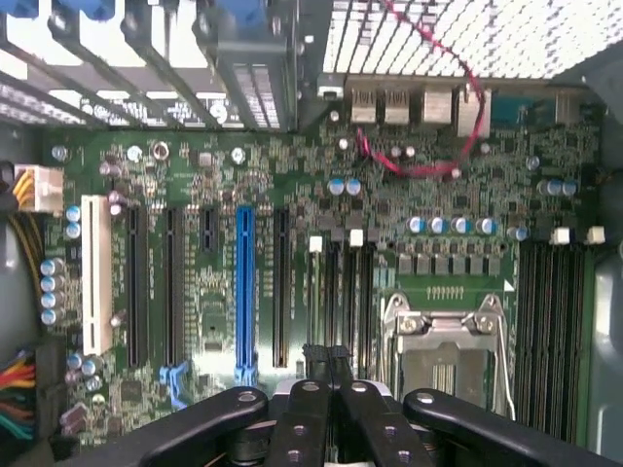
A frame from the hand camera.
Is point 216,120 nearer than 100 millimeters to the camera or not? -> No.
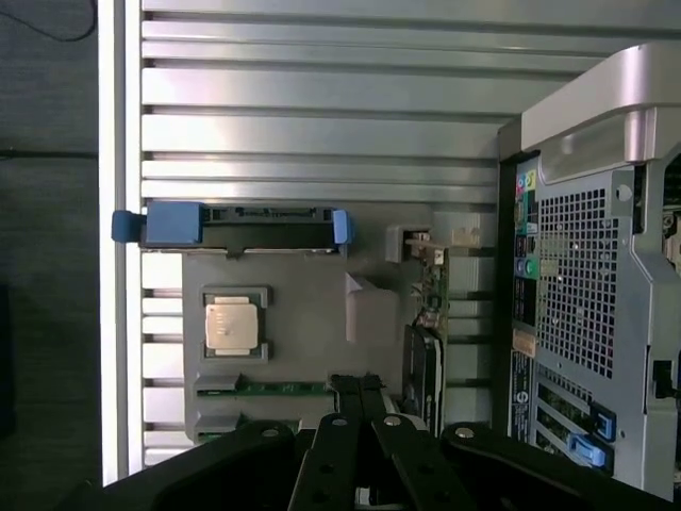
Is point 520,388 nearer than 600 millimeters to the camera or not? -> Yes.
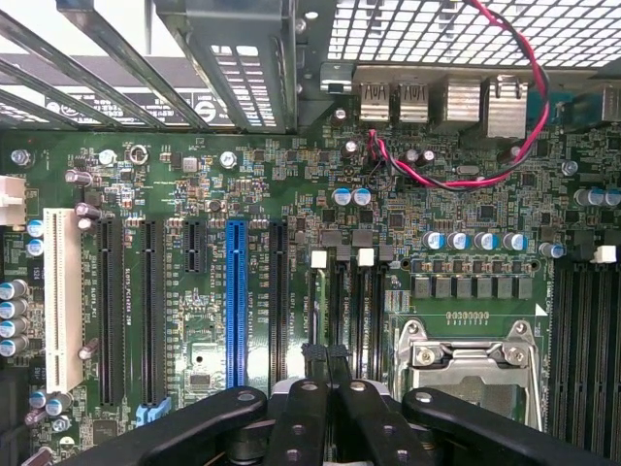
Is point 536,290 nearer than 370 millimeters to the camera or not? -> Yes.
